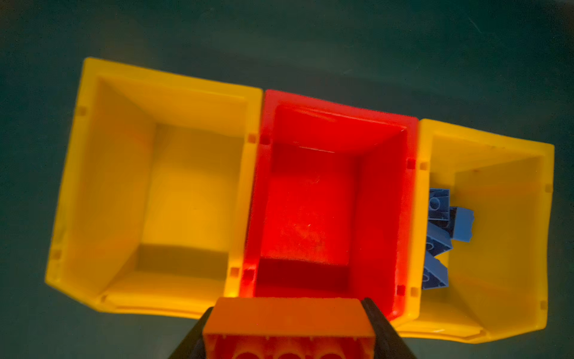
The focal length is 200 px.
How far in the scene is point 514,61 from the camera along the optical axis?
26.1cm

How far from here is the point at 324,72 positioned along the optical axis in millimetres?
237

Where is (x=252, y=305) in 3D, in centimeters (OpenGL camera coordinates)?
(-1.1, -3.6, -7.1)

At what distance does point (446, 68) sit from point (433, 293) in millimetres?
256

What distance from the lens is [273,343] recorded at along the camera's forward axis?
0.208 ft

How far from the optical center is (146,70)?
0.466ft

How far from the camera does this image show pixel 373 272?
173 millimetres

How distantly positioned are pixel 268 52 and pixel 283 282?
243mm

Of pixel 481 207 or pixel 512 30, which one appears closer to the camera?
pixel 481 207

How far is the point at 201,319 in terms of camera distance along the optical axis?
6.8 cm

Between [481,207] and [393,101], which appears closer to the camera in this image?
[481,207]

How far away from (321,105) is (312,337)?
0.14 meters

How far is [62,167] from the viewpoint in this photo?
0.21 m

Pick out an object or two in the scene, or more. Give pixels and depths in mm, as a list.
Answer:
- orange brick (288, 320): 66 mm

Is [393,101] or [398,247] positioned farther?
[393,101]

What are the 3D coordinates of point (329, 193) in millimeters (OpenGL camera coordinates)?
(51, 0, -225)

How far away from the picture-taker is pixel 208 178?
216 millimetres

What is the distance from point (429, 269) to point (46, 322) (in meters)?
0.38
